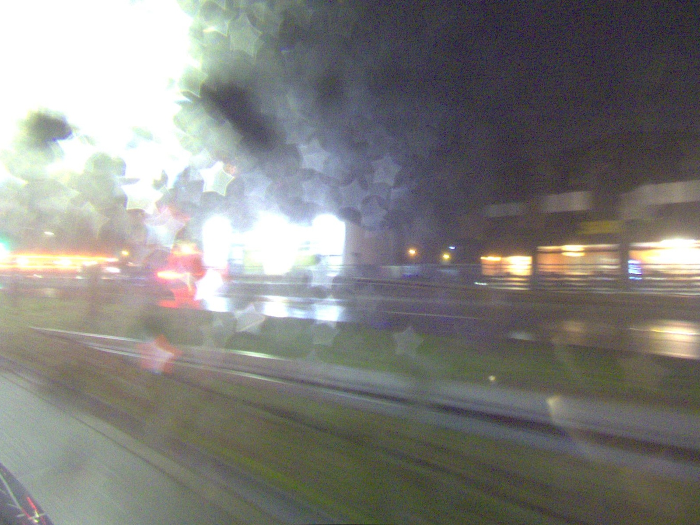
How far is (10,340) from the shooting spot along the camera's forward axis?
791 cm

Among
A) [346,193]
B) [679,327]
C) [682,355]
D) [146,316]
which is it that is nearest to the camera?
[682,355]

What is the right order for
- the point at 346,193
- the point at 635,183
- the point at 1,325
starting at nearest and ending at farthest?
the point at 1,325, the point at 346,193, the point at 635,183

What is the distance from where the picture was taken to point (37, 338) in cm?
807

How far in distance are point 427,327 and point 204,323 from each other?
5173mm

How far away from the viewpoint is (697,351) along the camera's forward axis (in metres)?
7.06

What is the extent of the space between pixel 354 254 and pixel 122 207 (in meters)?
28.2

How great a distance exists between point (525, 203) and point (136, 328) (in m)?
22.3

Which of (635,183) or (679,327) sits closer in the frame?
(679,327)

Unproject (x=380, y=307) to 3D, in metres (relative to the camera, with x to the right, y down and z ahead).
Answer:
(1.02, 1.48, 14.68)

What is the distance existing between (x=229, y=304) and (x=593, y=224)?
19.3 meters

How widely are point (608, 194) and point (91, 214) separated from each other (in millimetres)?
23820

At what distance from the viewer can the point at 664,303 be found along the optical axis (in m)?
12.0

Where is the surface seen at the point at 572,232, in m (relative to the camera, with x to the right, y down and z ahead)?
(12.23, -1.59, 24.04)

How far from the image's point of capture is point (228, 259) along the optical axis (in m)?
41.9

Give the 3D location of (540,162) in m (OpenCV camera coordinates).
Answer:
(10.90, -5.57, 25.10)

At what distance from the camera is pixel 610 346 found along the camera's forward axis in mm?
7410

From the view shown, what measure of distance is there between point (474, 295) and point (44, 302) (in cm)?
1605

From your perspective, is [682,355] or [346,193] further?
[346,193]

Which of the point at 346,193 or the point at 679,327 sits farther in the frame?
the point at 346,193

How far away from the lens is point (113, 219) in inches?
519

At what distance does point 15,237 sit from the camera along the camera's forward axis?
47.6ft

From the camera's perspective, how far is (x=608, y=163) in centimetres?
2327
